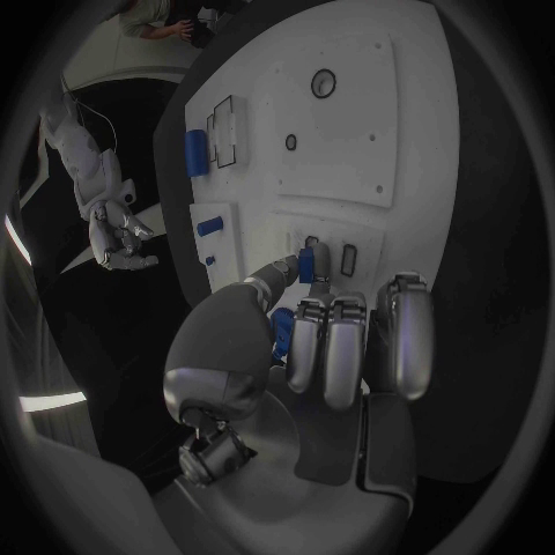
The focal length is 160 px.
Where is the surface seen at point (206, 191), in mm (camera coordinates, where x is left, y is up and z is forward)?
(128, 121, 243)

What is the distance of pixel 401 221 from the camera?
9.5 centimetres

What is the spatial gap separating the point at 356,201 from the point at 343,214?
0.018m

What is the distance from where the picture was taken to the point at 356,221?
119 millimetres

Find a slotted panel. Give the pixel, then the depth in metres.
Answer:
(348, 256), 0.127 metres

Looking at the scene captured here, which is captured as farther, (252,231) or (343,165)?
(252,231)

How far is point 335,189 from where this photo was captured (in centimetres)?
11.3

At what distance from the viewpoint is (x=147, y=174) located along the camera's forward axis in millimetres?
935

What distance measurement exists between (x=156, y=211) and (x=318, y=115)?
157.9 cm

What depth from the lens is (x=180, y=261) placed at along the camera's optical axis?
0.495 m

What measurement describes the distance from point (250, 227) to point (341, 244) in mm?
124

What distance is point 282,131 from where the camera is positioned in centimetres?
12.2

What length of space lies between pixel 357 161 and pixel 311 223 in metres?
0.059

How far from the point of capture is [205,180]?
235 mm

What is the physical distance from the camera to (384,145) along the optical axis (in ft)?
0.259

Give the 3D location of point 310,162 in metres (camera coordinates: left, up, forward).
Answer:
(-0.026, 0.078, 0.118)

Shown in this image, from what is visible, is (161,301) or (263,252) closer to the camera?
(263,252)

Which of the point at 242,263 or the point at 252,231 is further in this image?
the point at 242,263
